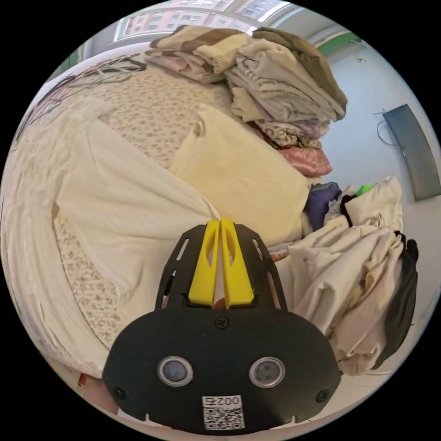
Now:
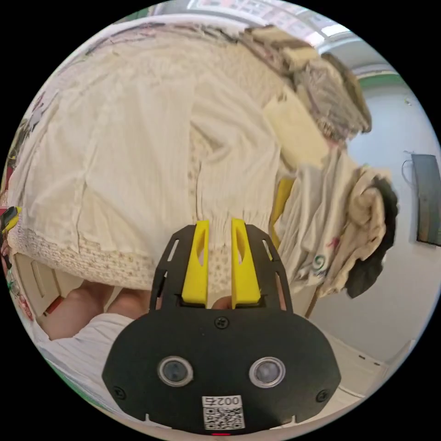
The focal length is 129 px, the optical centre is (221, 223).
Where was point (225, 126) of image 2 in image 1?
[124, 232]
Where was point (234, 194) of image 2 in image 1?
hidden
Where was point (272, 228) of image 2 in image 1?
hidden
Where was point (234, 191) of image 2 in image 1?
hidden
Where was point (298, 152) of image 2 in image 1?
[248, 217]
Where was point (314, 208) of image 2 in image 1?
hidden
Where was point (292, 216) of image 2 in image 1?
hidden
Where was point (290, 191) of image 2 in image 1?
hidden
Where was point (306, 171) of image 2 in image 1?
hidden
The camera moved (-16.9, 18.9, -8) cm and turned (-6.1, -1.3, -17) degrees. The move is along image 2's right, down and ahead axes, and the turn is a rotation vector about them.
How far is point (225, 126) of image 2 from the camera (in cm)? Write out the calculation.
In image 1: (124, 232)
Lens distortion: too large to triangulate
Estimated depth ~ 27.0 cm
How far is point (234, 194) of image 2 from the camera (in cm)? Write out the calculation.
In image 1: hidden, so can't triangulate
Estimated depth ~ 28.8 cm
